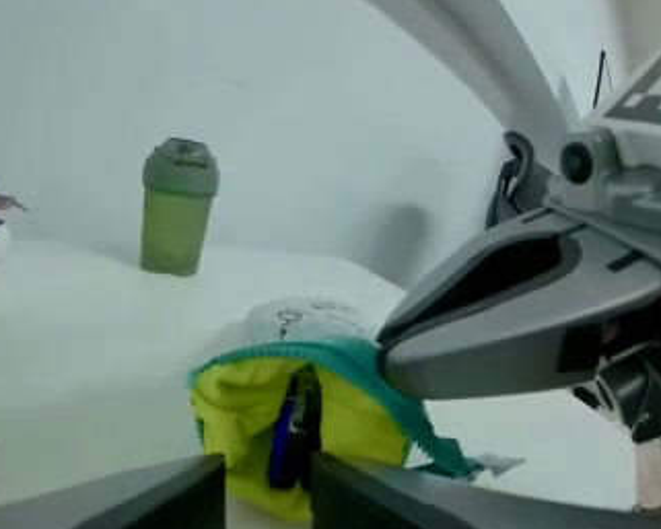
* **distant one of point [60, 145], the blue pen at [291, 435]:** point [60, 145]
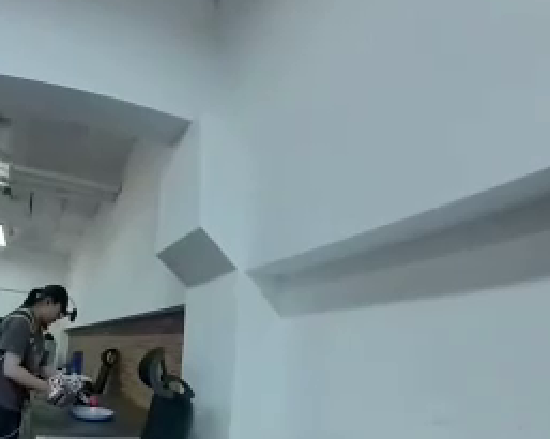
* **distant one of point [266, 116], point [384, 433]:** point [266, 116]
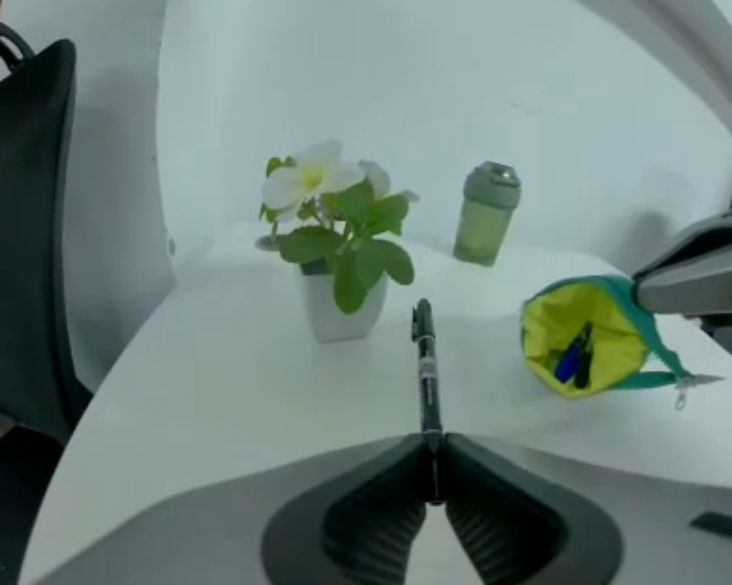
* **distant one of point [427, 216], point [237, 362]:** point [427, 216]
